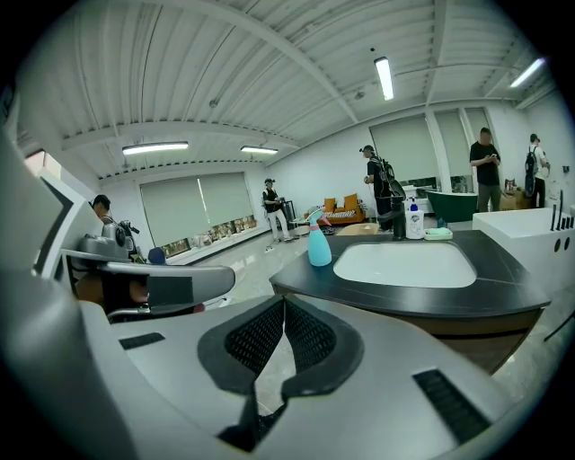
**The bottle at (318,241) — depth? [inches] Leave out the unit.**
18.0

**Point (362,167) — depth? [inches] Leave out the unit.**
125.0

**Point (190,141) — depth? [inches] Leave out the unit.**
90.2

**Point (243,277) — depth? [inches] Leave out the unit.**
81.7

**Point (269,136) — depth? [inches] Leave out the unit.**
118.8

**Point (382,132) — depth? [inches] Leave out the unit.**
103.6

